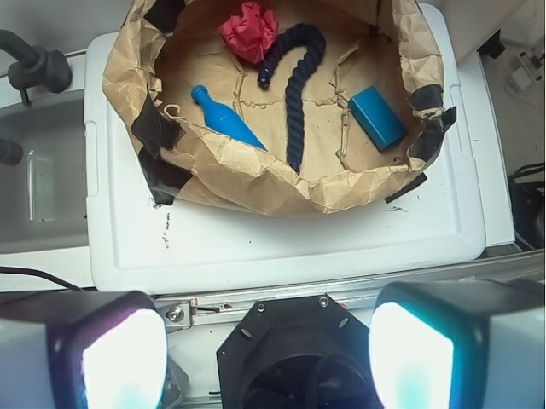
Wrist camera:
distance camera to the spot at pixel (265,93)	290 mm
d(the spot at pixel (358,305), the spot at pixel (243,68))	278 mm
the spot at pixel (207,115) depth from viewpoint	276 mm
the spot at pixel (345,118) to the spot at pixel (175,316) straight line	275 mm
